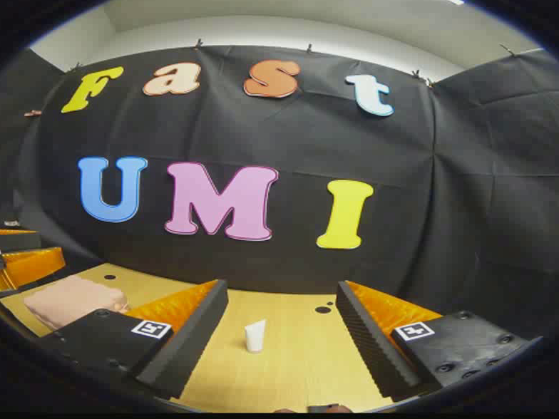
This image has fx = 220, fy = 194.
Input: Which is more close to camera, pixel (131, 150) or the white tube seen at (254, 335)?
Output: The white tube seen at (254, 335).
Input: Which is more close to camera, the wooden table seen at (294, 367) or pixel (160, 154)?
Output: The wooden table seen at (294, 367).
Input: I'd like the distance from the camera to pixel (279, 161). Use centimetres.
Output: Approximately 69.6cm.
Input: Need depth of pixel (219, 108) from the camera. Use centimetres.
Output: Approximately 65.8cm.
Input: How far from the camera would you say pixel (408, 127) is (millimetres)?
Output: Approximately 690mm.
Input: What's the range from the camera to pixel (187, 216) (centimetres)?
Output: Approximately 70.2cm.
